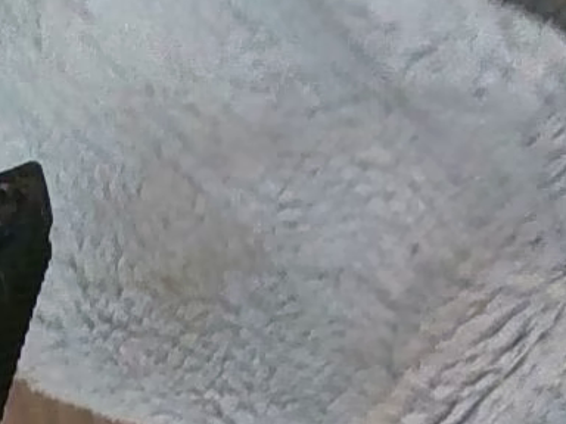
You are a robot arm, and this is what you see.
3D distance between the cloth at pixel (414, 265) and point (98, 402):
54 mm.
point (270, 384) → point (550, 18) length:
65 mm.
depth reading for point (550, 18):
122 mm.
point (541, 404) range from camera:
139 mm.
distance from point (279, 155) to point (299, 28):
17 mm.
